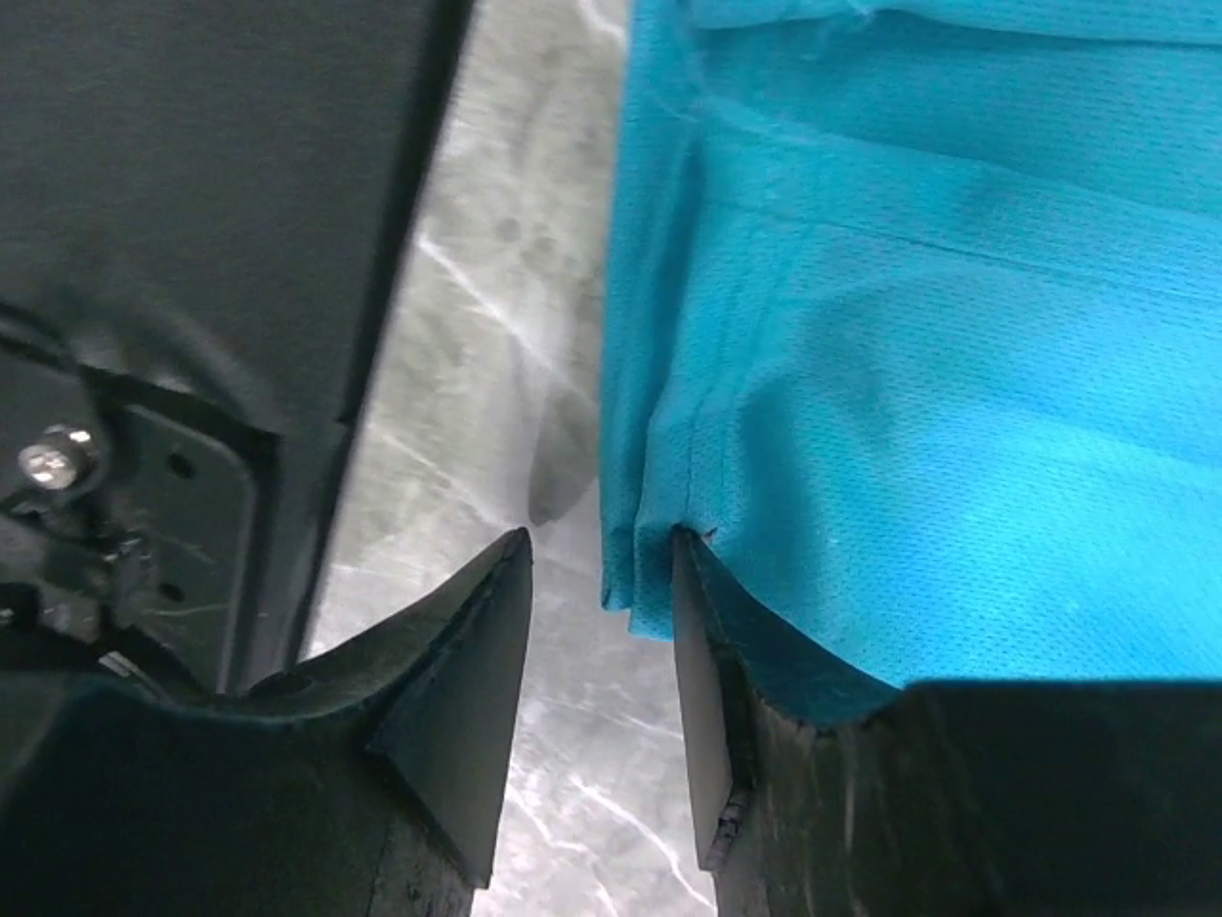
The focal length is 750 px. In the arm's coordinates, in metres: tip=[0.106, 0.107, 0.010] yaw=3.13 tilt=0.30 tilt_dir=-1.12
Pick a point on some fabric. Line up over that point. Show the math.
Fabric: at (913, 354)
Where the gripper would land: (598, 547)
Error right in the image: about 0.051 m
Error up in the image: about 0.045 m
Image right, in the arm's axes = (cos(yaw), sin(yaw)) = (cos(3.13), sin(3.13)) = (-1.000, 0.012)
Image up, in the arm's axes = (-sin(yaw), cos(yaw)) = (-0.012, -1.000)
Move = error right * image right + error up * image up = 0.051 * (-1.000, 0.012) + 0.045 * (-0.012, -1.000) = (-0.052, -0.044) m
Target = tip + move = (0.106, 0.107) + (-0.052, -0.044) = (0.054, 0.063) m
Distance to move = sqrt((-0.052)^2 + (-0.044)^2) = 0.068 m
Lined up already (within 0.02 m)? 0.068 >= 0.02, so no
